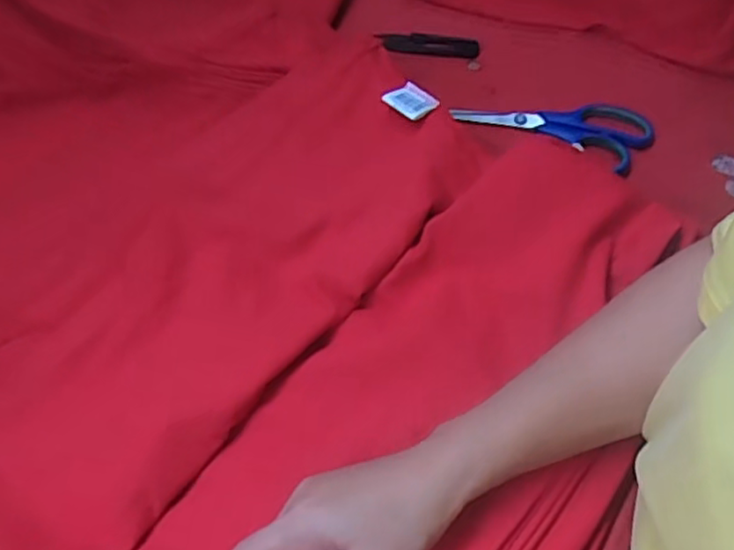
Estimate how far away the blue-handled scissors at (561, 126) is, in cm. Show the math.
Edges: (451, 110), (630, 169)
True span across the line of sight ≈ 16.2 cm
Span in pixels = √((630 - 451)² + (169 - 110)²) = 188 px
Focal length ≈ 660 px
Depth = focal length × true span / span in pixels = 660 × 16.2 / 188 = 56.9 cm
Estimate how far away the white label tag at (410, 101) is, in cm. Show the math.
Edges: (389, 91), (426, 116)
True span across the line of sight ≈ 3.5 cm
Span in pixels = √((426 - 389)² + (116 - 91)²) = 45 px
Depth = focal length × true span / span in pixels = 660 × 3.5 / 45 = 51.3 cm
